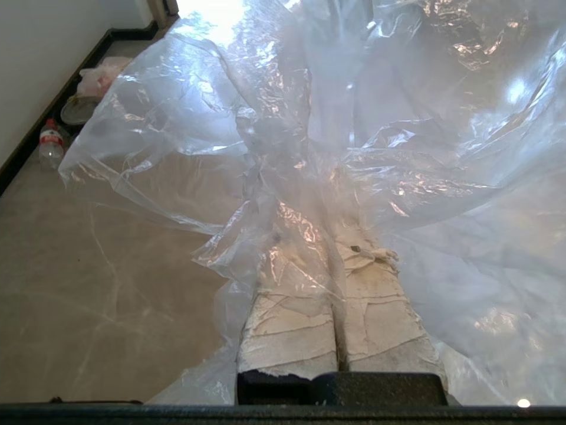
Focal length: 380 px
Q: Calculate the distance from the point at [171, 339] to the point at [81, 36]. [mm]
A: 1268
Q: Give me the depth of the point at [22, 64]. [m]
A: 1.180
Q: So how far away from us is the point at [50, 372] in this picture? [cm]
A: 75.9
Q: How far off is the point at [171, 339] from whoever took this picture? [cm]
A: 78.5
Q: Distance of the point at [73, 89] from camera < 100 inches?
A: Yes.
